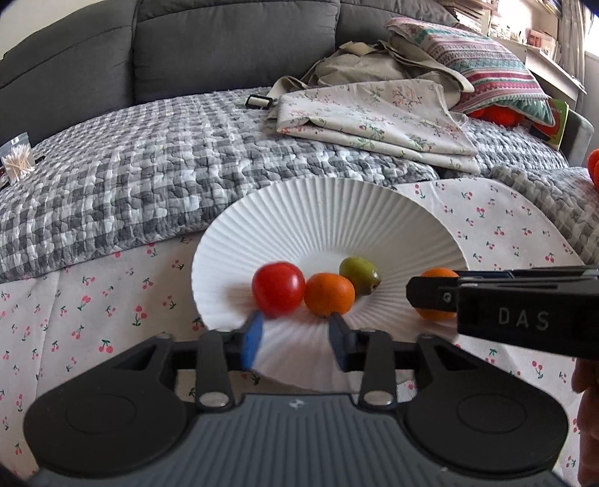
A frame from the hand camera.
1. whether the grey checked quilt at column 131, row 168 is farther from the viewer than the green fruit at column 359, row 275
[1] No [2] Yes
2
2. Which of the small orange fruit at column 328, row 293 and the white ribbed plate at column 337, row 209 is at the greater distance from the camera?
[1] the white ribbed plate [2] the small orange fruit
1
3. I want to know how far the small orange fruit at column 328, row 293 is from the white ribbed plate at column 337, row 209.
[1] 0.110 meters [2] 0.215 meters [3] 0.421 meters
1
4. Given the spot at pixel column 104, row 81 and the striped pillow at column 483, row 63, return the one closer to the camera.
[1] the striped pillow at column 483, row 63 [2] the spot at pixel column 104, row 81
1
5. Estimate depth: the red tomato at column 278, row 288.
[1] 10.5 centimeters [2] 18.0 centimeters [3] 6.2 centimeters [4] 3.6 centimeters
2
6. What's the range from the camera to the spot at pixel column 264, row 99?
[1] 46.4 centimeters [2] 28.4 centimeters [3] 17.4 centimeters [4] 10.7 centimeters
1
